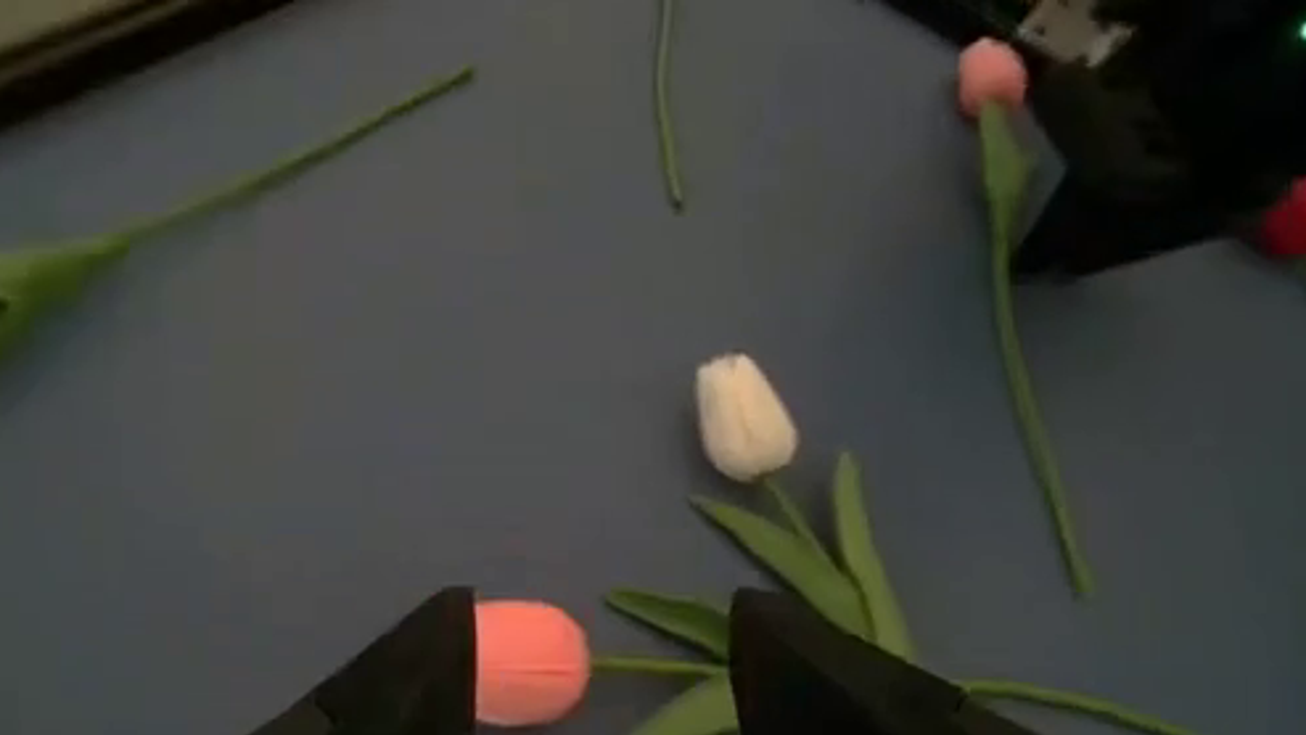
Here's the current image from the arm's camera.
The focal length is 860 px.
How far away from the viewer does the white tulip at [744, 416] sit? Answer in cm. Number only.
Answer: 30
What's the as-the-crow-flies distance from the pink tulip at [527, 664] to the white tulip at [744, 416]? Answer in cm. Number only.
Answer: 12
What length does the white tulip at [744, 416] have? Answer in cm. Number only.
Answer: 5
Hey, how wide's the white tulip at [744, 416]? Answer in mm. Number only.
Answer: 32
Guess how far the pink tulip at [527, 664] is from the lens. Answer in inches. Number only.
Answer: 9
